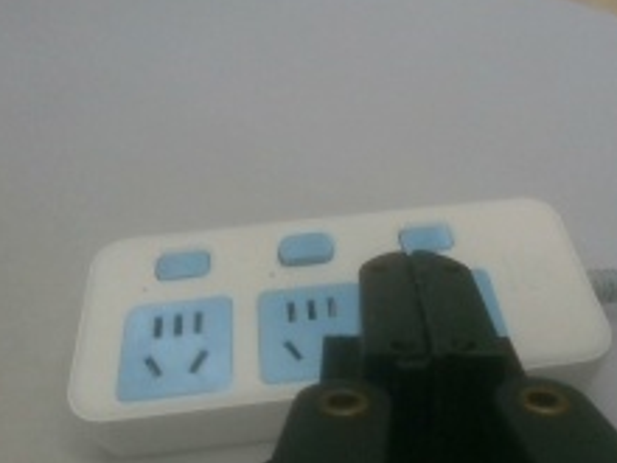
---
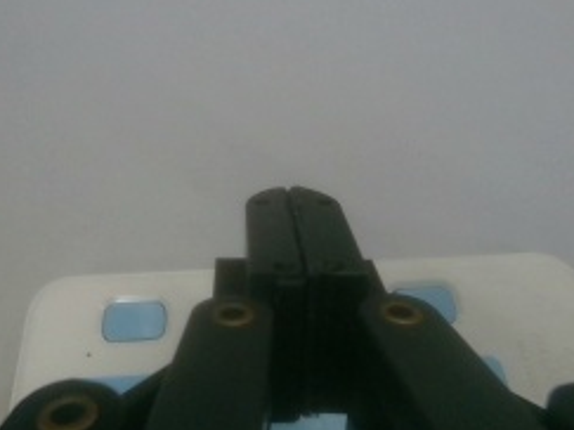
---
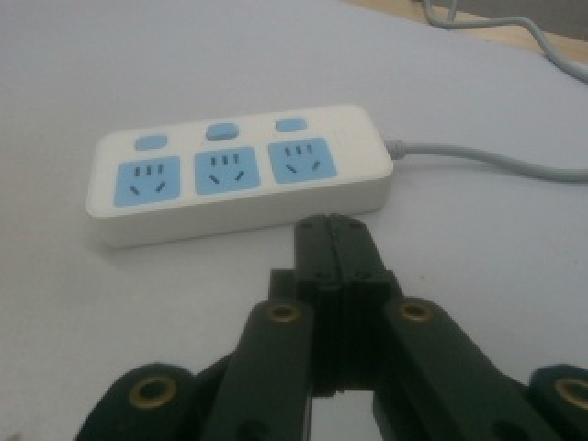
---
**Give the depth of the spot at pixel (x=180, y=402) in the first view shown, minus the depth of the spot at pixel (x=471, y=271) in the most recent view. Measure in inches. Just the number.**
-1.4

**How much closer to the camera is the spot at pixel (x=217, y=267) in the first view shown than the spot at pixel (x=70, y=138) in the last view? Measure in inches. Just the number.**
2.9

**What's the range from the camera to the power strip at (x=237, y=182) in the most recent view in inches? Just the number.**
8.4

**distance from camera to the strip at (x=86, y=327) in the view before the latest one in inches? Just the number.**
5.7

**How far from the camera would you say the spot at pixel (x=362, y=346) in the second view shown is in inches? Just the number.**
2.9

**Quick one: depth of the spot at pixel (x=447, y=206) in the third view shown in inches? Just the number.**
9.6

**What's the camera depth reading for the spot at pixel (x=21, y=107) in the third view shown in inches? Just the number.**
12.1

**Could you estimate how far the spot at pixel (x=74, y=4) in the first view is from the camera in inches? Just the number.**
15.7

